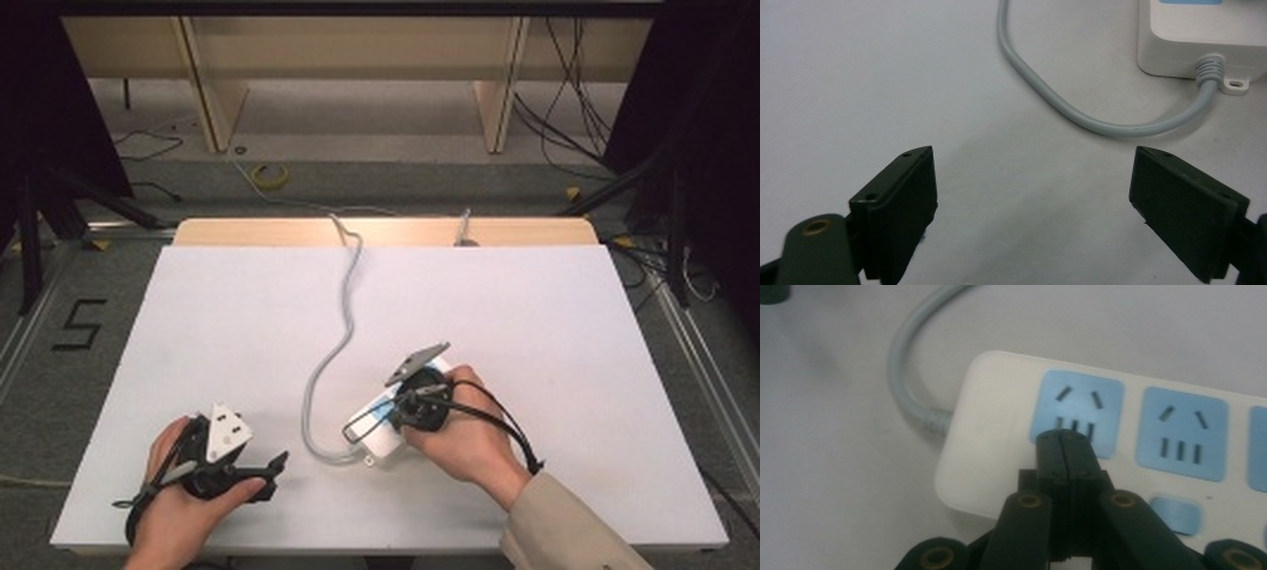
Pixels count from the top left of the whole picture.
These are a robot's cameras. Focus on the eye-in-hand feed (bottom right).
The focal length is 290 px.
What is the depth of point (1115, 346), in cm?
15.7
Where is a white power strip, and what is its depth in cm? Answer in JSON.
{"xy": [998, 441], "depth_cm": 11.5}
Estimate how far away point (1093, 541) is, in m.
0.074
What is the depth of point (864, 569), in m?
0.132
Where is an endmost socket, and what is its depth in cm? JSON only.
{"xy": [1077, 401], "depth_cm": 11.8}
